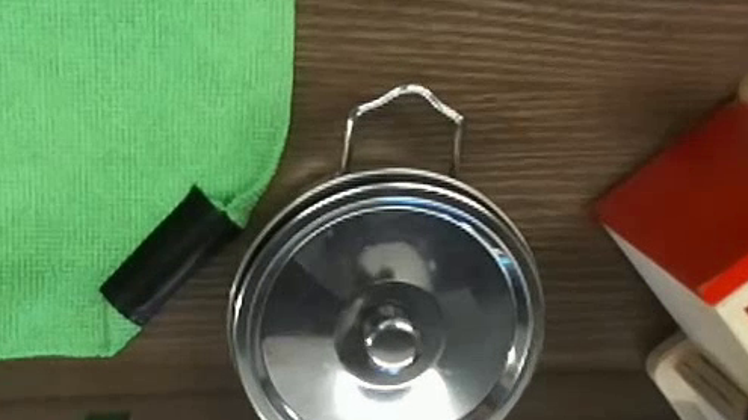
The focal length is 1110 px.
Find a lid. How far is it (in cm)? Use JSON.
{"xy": [384, 322], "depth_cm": 36.7}
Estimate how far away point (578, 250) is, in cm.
38.5
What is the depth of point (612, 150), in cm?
37.5
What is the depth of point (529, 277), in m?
0.347
